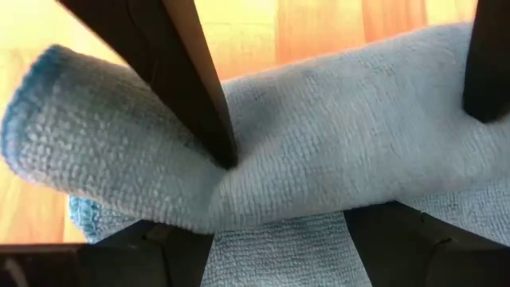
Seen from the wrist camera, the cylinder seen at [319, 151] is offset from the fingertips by 0.4 inches to the right.
